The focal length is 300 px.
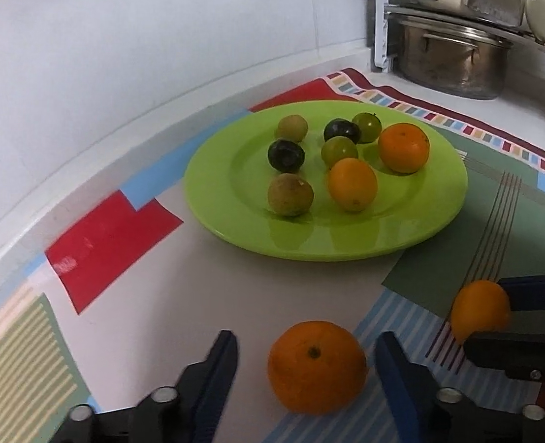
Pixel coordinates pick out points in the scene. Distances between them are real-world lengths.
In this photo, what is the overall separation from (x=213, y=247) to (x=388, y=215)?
113mm

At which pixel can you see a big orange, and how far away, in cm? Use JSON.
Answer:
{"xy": [317, 372], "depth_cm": 9.6}

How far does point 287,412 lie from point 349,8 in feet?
1.646

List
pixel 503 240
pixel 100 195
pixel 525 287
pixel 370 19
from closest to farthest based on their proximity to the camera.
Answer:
pixel 525 287 → pixel 503 240 → pixel 100 195 → pixel 370 19

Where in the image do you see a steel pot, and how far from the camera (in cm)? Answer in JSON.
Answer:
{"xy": [452, 56], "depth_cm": 32.9}

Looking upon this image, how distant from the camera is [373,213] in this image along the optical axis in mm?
187

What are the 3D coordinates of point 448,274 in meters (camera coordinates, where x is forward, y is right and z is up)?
(0.151, 0.101, -0.029)

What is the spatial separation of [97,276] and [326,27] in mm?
406

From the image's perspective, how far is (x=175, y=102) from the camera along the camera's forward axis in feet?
0.875

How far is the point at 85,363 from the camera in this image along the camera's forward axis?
142mm

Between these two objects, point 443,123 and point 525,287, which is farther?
point 443,123

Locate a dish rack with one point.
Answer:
(496, 29)

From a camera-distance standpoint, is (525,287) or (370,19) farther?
(370,19)

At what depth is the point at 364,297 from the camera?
0.151 metres

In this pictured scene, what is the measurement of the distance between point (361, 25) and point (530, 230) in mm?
413

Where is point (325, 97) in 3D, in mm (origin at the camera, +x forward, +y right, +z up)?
(346, 61, 154)

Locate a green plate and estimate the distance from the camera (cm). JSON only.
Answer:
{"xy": [260, 231], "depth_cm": 17.6}

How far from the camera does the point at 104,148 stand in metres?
0.230

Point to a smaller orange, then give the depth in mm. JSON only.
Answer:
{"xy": [480, 310], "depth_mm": 106}

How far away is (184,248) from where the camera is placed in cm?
19.8

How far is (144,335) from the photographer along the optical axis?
0.153 meters

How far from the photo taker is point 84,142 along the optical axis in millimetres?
217
